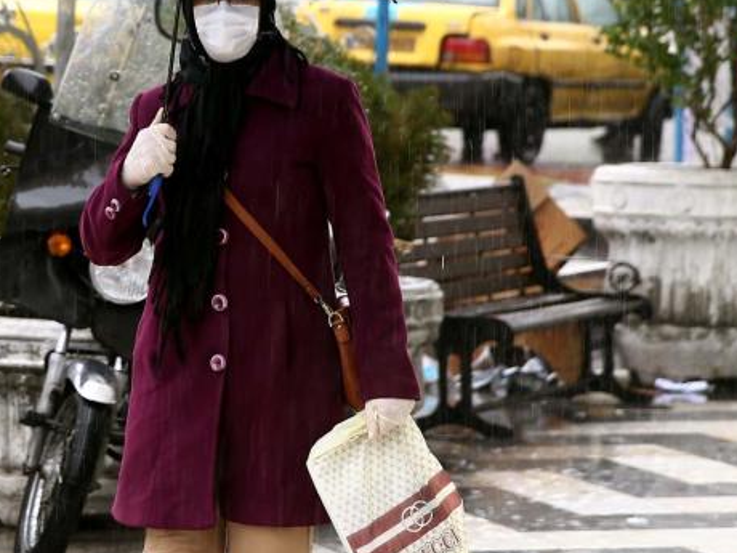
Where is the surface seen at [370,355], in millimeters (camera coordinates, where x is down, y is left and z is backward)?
(153, -5, -5006)

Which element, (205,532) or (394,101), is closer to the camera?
(205,532)

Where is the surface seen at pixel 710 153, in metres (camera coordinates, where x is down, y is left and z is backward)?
(-0.93, -2.57, -19.46)

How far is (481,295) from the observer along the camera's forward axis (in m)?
10.6

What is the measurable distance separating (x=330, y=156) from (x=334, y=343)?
372 mm

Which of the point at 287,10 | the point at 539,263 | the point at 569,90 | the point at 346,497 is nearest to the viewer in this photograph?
the point at 346,497

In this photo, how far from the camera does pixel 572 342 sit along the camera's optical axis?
432 inches

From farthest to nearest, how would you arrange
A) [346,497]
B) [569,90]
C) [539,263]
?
[569,90]
[539,263]
[346,497]

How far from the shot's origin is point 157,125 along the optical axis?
5.00m

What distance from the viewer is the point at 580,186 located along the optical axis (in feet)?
59.5

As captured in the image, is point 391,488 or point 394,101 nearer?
point 391,488

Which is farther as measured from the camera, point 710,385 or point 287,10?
point 710,385

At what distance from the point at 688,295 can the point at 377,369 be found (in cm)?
644

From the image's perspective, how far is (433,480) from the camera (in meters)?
5.13

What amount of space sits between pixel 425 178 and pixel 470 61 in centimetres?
992

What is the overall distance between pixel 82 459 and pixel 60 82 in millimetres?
1614

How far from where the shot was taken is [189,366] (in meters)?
5.00

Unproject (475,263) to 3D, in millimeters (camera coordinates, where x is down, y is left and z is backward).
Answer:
(-52, -433, -10485)

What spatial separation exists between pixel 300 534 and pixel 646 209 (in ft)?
20.9

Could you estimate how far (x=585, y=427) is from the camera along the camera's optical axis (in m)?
10.5

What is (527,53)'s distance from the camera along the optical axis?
2025 cm

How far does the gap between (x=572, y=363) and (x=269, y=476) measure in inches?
240

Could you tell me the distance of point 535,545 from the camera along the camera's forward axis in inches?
315
